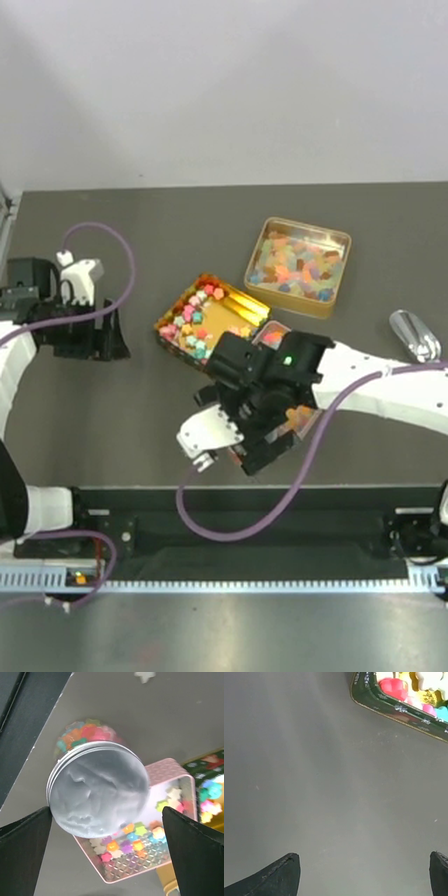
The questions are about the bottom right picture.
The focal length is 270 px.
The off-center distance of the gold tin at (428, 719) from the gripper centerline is 4.8 centimetres to the right.
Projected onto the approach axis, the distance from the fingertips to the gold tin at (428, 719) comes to 11.3 centimetres.
